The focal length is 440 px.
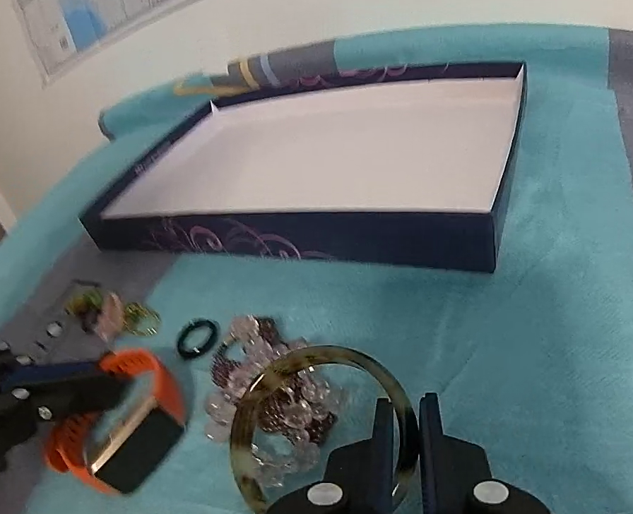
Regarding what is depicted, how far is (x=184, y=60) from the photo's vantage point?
0.511 m

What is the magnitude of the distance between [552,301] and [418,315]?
53 millimetres

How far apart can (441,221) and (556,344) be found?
6.3cm

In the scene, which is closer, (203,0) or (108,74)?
(203,0)

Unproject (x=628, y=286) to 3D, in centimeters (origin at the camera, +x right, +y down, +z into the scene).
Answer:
(12.1, 0.9, 13.7)

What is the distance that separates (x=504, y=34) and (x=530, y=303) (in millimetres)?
277

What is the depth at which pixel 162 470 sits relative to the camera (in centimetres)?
15.0

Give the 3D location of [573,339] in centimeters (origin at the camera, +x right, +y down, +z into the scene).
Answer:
(9.0, 2.8, 13.1)

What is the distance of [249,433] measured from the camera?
5.23 inches

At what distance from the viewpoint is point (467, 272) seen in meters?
0.173

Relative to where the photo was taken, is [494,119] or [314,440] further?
[494,119]

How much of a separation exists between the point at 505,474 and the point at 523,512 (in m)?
0.052

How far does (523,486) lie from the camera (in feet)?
0.331

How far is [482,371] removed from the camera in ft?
0.445

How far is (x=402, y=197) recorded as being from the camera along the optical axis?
22.6cm

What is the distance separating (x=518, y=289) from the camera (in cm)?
15.6

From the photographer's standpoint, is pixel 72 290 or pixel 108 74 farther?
pixel 108 74
